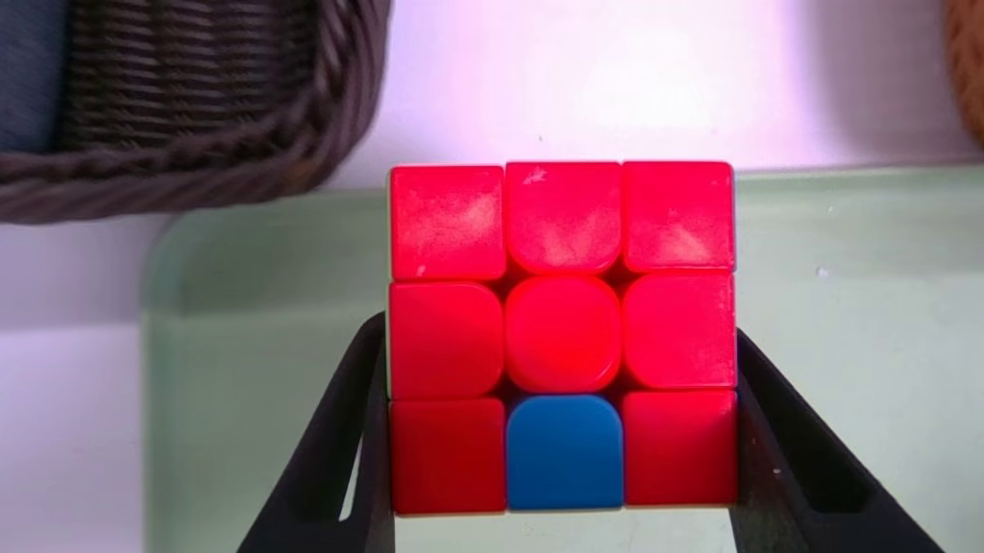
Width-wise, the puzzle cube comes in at 6 cm.
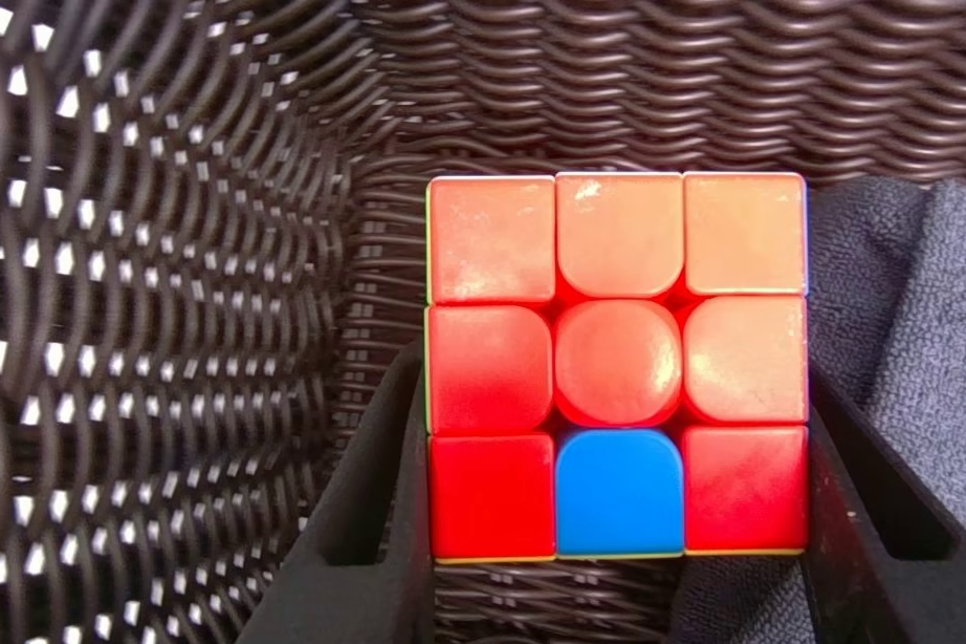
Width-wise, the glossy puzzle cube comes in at 6 cm.
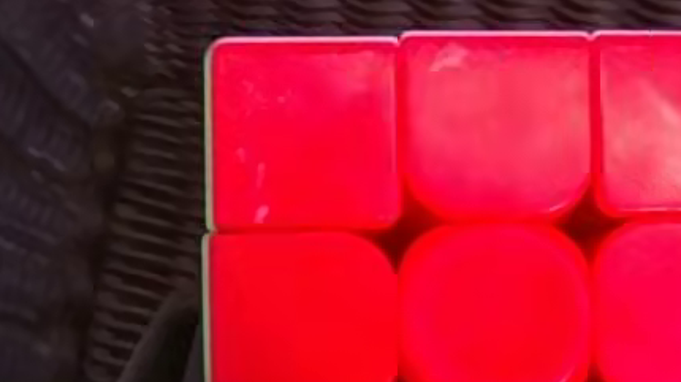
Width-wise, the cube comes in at 2 cm.
